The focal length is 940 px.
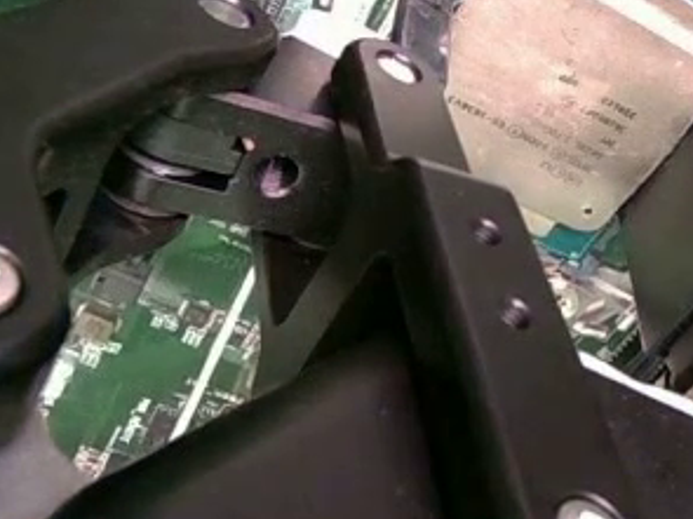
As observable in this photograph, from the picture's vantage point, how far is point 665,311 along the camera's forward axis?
0.134 meters

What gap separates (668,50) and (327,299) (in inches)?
2.66

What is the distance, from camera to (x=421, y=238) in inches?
3.36

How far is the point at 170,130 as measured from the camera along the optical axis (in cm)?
10.6

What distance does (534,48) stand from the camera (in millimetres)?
136

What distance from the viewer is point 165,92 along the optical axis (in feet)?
0.318

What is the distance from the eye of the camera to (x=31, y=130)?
0.265 ft

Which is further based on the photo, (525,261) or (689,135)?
(689,135)

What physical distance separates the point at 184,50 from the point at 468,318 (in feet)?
0.142

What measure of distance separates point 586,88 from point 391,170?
56 millimetres

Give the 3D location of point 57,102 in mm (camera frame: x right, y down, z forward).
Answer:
(-25, -14, 85)

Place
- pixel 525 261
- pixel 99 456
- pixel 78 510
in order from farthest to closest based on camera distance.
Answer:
pixel 99 456
pixel 525 261
pixel 78 510

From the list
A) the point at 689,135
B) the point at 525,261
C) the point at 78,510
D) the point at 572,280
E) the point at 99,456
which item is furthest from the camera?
the point at 99,456

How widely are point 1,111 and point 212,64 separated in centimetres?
2.6

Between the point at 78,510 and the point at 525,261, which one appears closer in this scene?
the point at 78,510

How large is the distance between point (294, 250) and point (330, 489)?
5.4 centimetres

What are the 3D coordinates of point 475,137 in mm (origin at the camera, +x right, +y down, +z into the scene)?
(21, -20, 148)

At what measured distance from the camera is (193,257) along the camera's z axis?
183 mm

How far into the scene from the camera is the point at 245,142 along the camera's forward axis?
0.109 m

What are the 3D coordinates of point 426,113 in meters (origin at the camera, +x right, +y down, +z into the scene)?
(0.009, -0.017, 0.108)

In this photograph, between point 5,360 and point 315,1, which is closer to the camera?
point 5,360

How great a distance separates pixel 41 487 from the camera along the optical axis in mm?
68
